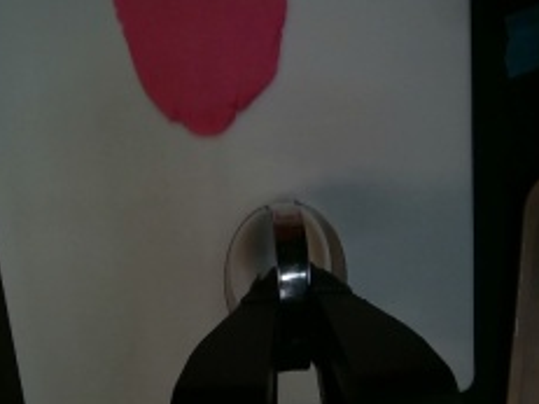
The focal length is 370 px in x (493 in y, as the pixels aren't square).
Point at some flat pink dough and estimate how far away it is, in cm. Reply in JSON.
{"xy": [204, 40], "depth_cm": 18.7}
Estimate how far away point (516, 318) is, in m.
0.202
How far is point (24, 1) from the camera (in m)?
0.188
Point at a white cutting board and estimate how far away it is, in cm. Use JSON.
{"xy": [395, 87], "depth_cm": 18.8}
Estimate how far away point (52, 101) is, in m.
0.194
